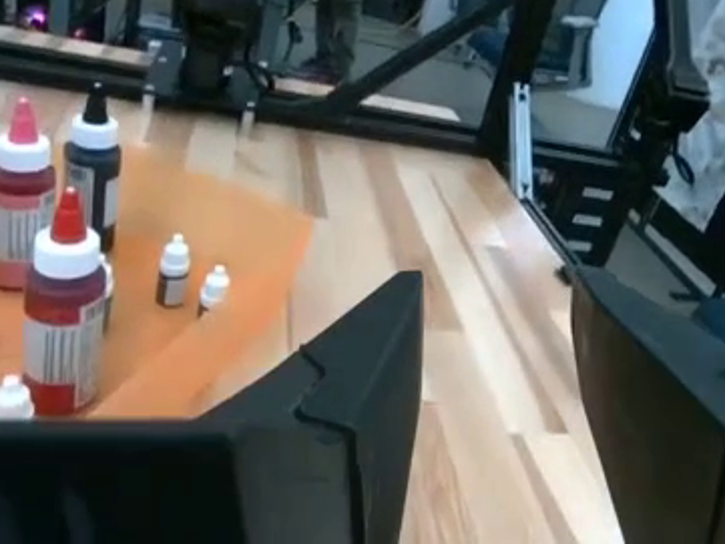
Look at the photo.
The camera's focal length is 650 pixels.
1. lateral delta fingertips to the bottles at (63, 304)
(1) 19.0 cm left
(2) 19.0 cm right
1
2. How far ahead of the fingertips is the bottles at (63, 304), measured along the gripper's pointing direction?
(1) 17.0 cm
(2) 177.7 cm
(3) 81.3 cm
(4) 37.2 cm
1
